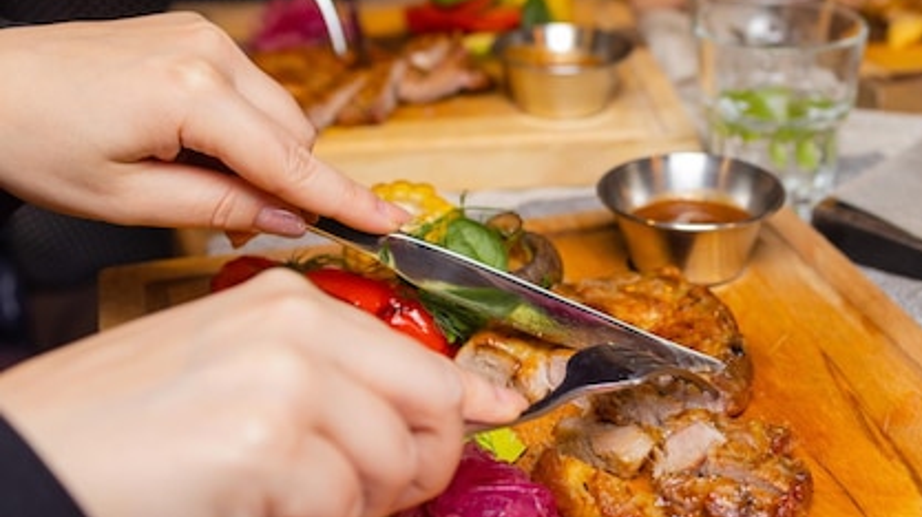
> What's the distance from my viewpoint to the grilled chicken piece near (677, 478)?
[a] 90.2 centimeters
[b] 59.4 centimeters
b
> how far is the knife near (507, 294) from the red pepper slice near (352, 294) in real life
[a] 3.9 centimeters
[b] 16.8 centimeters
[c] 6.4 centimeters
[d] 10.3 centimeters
c
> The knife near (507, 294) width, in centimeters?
1.6 centimeters
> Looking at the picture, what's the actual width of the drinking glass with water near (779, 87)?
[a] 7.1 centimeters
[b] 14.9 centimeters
a
